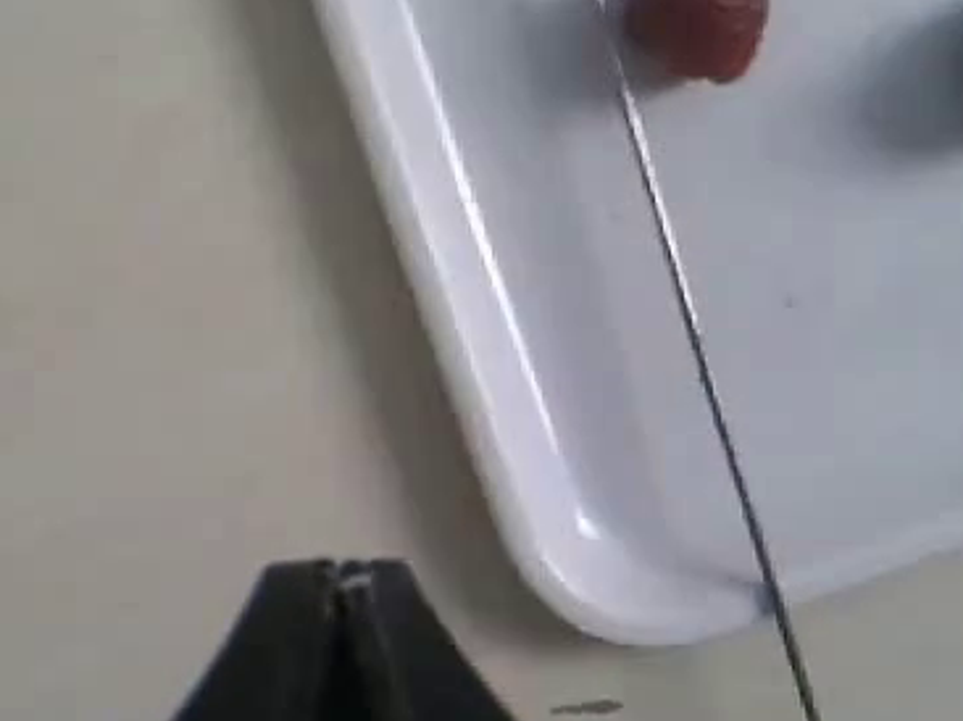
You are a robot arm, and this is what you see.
Which way to the tray at (x=935, y=293) from the tool tip, left or right?
[1] left [2] right
2
Compute the depth of the tray at (x=935, y=293) in camera coordinates.
[1] 1.8 inches [2] 5.6 inches [3] 9.9 inches [4] 3.1 inches
3
